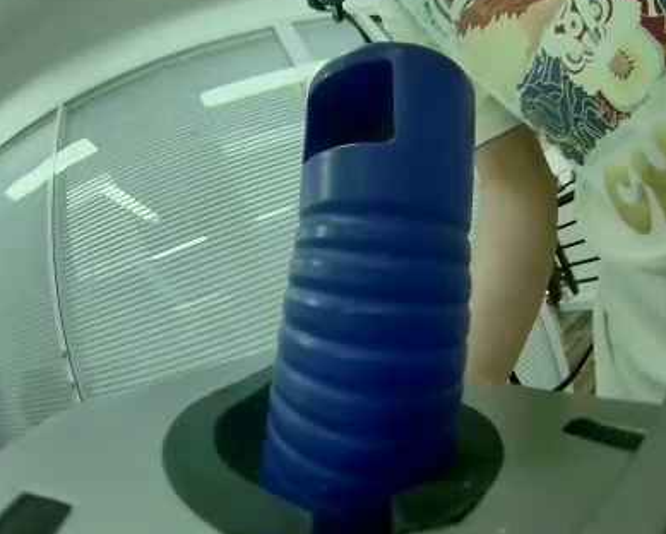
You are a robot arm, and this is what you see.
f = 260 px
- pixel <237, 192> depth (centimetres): 87.7
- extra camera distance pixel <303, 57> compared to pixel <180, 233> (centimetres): 13.3
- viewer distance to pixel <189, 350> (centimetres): 80.5
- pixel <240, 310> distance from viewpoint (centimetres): 84.1
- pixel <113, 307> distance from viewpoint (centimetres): 78.2
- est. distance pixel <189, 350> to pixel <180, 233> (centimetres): 41.1
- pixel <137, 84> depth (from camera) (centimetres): 86.5
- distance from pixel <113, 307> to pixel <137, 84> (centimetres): 105.6
